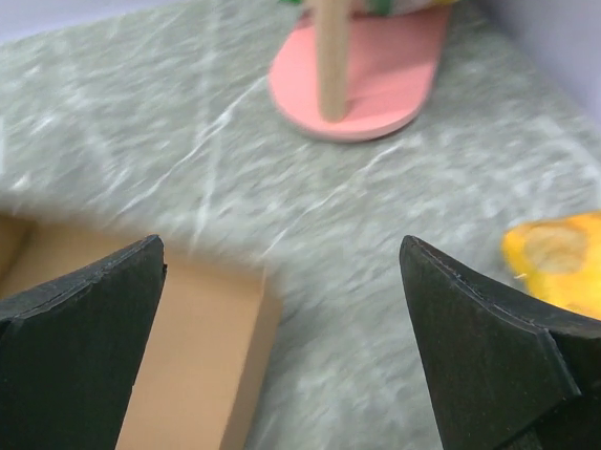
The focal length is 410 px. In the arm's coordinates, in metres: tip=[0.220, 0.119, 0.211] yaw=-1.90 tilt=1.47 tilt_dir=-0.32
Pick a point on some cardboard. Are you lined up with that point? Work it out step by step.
Cardboard: at (197, 386)
Where the gripper would land, going straight down: (311, 368)
Error right in the picture: about -0.089 m
Error up in the picture: about -0.012 m
Picture right, in the arm's axes = (cos(yaw), sin(yaw)) = (cos(-1.90), sin(-1.90)) = (-0.323, -0.946)
Picture up, in the arm's axes = (-sin(yaw), cos(yaw)) = (0.946, -0.323)
Move = error right * picture right + error up * picture up = -0.089 * (-0.323, -0.946) + (-0.012) * (0.946, -0.323) = (0.017, 0.088) m
New position = tip + move = (0.220, 0.119) + (0.017, 0.088) = (0.237, 0.207) m
Distance to move = sqrt(0.017^2 + 0.088^2) = 0.090 m
Lined up (within 0.02 m)? 0.090 >= 0.02, so no
